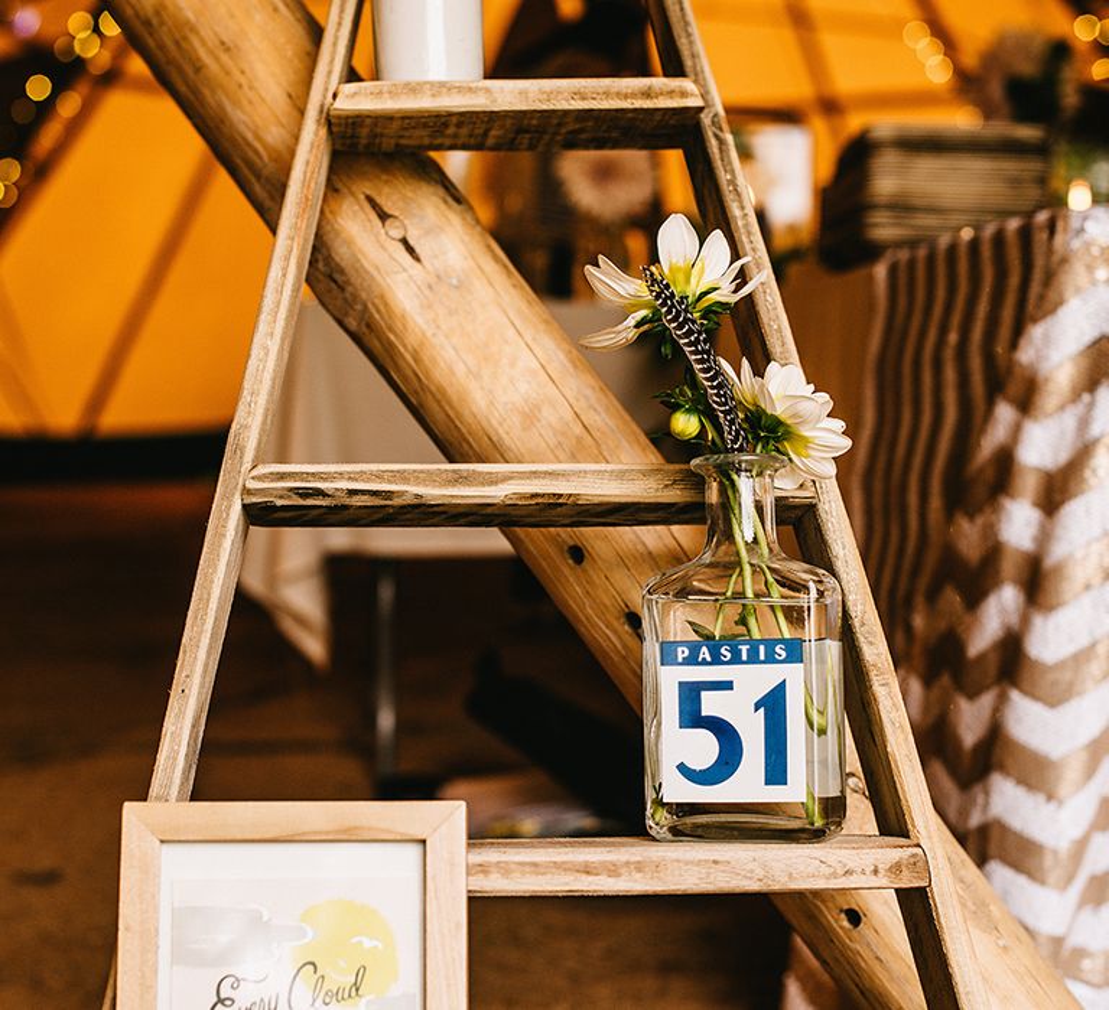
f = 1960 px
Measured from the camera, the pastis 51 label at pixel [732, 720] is 111.9 centimeters away.
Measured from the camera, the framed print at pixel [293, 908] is 103.7 centimeters away.
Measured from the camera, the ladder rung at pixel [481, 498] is 115.8 centimeters away.
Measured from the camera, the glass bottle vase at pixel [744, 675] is 111.7 centimeters away.
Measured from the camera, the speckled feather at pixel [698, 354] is 114.4 centimeters away.
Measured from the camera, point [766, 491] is 116.4 centimeters away.
